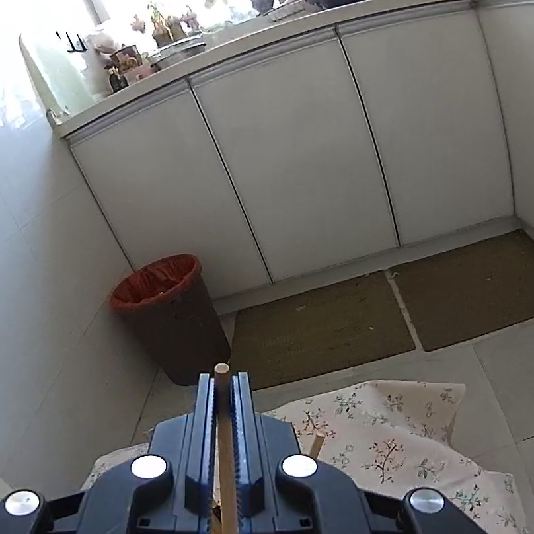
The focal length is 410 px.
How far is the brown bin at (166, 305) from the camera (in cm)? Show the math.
Actual size ~ 21.4 cm
Edge pixels: (142, 343), (209, 296)
Apparent size = sqrt((209 - 142)**2 + (343 - 296)**2) = 82 px
Distance from the camera = focal length * actual size / apparent size = 410 * 21.4 / 82 = 107.0 cm
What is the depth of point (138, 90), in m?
0.960
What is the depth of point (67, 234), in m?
0.996
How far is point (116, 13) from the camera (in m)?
1.402
